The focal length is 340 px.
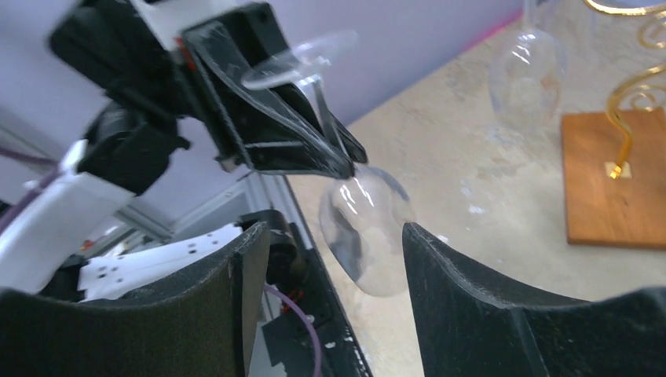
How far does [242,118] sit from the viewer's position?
0.226 metres

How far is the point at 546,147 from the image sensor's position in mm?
524

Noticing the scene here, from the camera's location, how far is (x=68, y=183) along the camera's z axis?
289 mm

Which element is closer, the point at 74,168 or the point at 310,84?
the point at 310,84

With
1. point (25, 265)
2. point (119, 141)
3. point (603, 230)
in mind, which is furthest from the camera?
point (603, 230)

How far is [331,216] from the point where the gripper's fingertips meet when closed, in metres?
0.081

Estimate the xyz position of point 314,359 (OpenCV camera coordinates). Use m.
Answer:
(-0.035, 0.233, 0.479)

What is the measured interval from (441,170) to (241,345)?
0.522m

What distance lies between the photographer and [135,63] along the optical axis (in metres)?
0.249

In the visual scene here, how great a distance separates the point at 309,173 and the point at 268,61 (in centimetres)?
7.5

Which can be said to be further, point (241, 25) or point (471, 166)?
point (471, 166)

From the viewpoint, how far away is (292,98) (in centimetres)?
21.5

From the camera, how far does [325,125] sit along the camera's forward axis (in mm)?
214

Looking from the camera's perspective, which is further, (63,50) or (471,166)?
(471,166)

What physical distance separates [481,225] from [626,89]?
0.234 m

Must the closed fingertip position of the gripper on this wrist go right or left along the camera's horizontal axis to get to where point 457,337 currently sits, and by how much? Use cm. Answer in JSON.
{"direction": "right", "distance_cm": 3.0}

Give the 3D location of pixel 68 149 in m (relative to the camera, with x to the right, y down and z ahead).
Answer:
(-0.474, -0.078, 0.590)

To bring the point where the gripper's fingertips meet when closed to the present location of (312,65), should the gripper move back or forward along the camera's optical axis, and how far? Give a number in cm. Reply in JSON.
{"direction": "forward", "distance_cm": 4.3}

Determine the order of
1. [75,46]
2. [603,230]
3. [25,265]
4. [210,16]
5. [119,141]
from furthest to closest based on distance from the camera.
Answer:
[603,230]
[25,265]
[119,141]
[75,46]
[210,16]

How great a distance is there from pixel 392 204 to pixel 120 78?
0.721 ft

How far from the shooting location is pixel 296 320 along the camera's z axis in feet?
1.714

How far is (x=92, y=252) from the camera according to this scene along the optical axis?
0.809 meters

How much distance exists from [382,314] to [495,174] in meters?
0.277

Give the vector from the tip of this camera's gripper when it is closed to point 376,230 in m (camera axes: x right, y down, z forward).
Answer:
(0.026, 0.009, 0.074)

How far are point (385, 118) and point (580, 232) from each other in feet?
1.322

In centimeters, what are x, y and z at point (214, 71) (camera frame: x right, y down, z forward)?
(-7.4, -7.3, 20.1)

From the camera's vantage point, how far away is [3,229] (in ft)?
1.007
